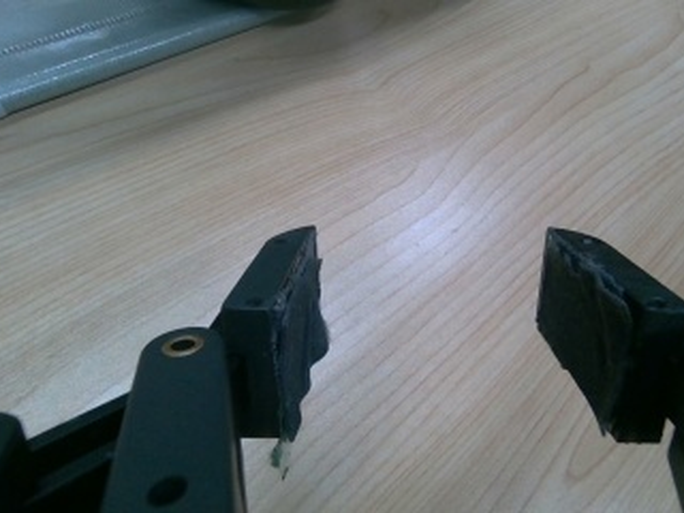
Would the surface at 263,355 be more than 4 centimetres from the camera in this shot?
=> Yes.
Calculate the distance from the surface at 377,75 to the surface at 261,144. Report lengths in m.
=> 0.08
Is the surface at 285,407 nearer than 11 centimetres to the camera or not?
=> Yes.
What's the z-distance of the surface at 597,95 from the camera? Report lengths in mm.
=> 263
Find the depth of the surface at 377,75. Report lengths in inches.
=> 9
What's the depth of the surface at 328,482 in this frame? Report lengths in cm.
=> 14
